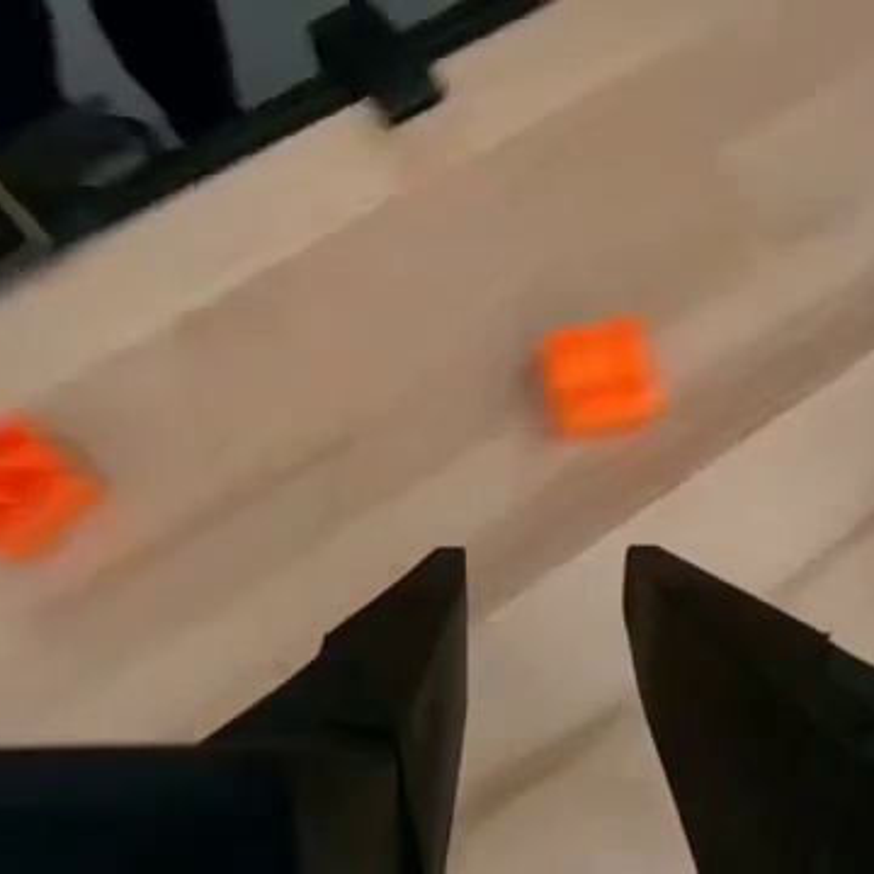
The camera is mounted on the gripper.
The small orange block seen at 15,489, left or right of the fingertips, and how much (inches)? Should be 5.7 in to the left.
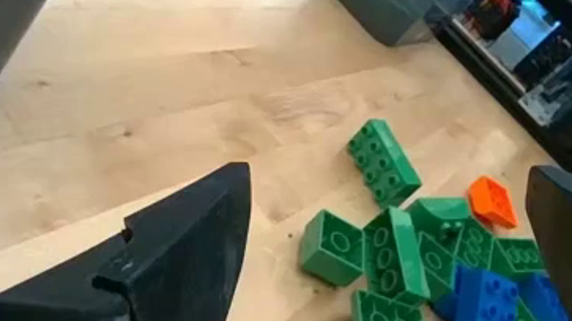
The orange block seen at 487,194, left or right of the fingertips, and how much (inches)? Should be 5.0 in to the right.
